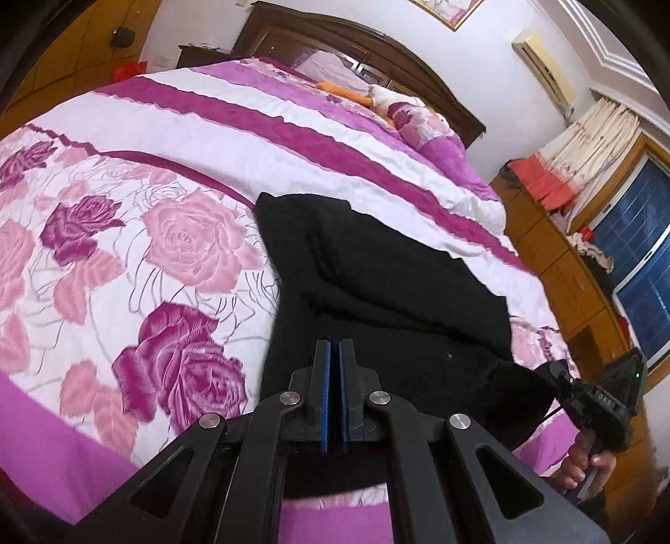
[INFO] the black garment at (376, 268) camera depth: 279 mm.
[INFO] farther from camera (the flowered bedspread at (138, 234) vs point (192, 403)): The flowered bedspread at (138, 234).
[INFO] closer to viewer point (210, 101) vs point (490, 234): Point (210, 101).
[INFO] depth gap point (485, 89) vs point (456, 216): 761 mm.
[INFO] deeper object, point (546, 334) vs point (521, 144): Point (521, 144).
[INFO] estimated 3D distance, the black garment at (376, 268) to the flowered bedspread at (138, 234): 239 mm.
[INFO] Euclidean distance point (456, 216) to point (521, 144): 2133 mm.
